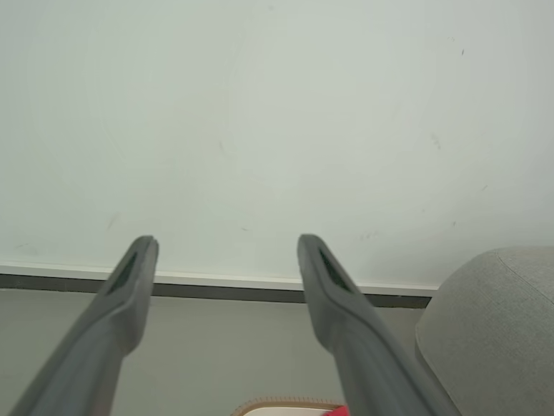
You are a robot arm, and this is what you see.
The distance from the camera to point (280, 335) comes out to 0.784 meters.
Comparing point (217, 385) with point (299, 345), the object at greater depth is point (299, 345).
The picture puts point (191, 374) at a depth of 0.640 meters.
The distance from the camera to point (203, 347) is 0.700 meters.
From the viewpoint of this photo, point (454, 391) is 0.599 meters away.
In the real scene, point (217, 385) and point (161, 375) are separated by 0.106 meters, point to point.
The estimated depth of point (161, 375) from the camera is 0.617 meters.
